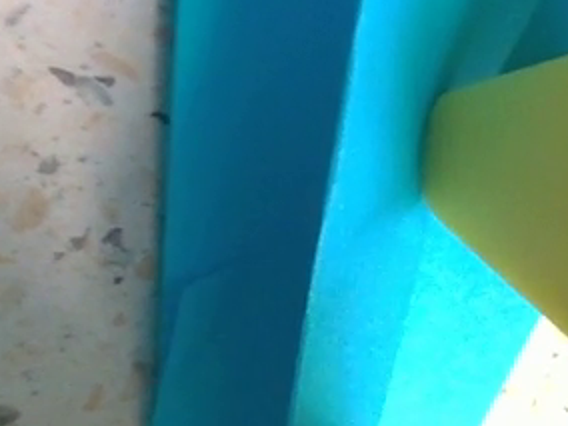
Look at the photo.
distance from camera to the spot at <127, 315> = 9 centimetres
the spot at <23, 21>/the spot at <441, 137> farther from lens = The spot at <441, 137>
the spot at <165, 241> depth from viewpoint = 9 centimetres
the spot at <513, 273> depth value = 9 centimetres
lens-to-spot at <167, 197> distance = 9 centimetres
